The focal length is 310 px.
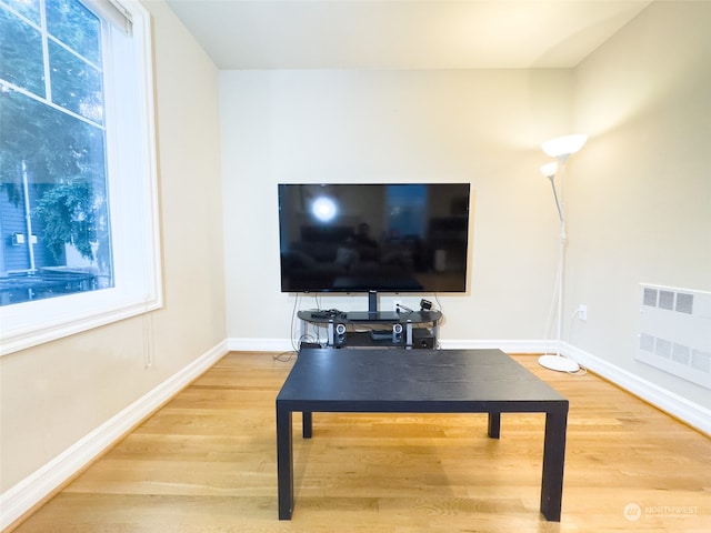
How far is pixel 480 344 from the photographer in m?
2.83

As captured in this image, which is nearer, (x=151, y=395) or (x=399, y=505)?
(x=399, y=505)

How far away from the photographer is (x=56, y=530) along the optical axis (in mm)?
1083

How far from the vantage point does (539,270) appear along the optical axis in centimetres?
277

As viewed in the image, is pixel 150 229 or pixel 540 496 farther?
pixel 150 229

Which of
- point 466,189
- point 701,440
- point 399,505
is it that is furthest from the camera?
point 466,189

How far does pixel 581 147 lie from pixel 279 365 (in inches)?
116

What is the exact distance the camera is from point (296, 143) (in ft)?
8.89

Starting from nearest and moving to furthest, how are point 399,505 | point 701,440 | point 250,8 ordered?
point 399,505 → point 701,440 → point 250,8

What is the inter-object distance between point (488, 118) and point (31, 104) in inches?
117

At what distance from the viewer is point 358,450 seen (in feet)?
4.98

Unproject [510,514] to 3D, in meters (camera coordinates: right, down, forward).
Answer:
(0.58, 0.94, 1.15)

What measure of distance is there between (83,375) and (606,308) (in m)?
3.32

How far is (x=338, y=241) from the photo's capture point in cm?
254

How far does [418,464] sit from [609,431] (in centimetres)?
114

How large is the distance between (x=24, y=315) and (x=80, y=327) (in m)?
0.19

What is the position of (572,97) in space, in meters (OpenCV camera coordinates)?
(1.90, -1.48, 2.67)

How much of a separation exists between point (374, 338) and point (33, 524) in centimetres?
194

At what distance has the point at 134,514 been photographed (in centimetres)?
115

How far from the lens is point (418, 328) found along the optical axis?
8.86 ft

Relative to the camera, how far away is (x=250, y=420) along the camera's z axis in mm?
1773

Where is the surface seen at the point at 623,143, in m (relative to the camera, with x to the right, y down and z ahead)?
(1.92, -0.88, 2.18)

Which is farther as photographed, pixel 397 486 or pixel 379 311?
pixel 379 311
